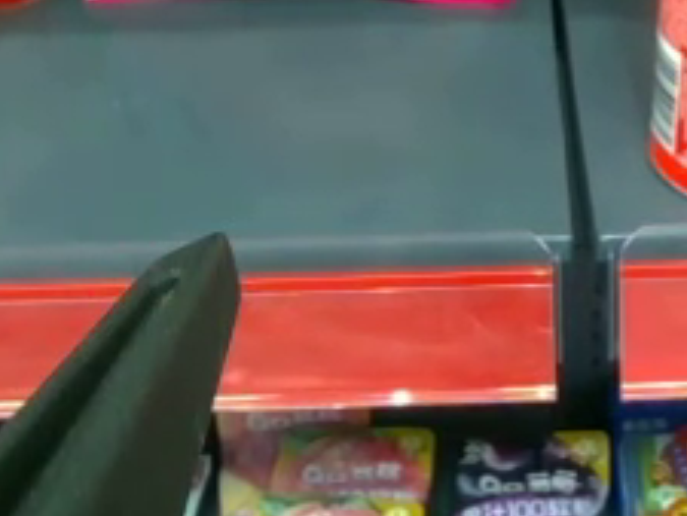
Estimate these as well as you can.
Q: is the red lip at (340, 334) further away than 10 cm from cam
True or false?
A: True.
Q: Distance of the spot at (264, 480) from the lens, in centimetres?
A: 70.4 cm.
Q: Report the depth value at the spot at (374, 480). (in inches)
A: 26.8 in.
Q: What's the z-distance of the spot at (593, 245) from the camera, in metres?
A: 0.282 m.
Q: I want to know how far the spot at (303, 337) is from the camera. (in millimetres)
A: 285 mm.
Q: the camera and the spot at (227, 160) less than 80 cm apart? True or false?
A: True.
